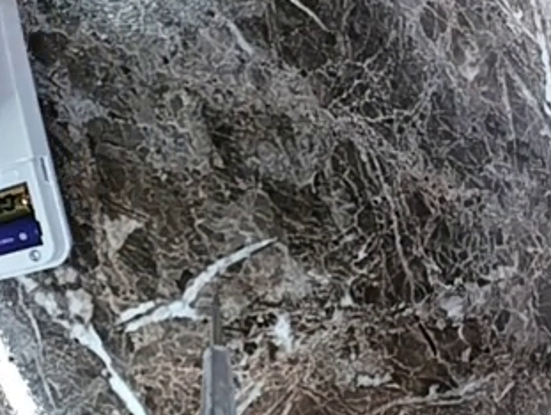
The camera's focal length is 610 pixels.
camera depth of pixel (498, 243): 0.274 metres
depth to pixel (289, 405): 0.251 metres
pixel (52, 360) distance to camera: 0.233 metres
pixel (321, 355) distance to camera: 0.255 metres
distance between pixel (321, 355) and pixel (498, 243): 0.099 metres
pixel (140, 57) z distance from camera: 0.247 metres
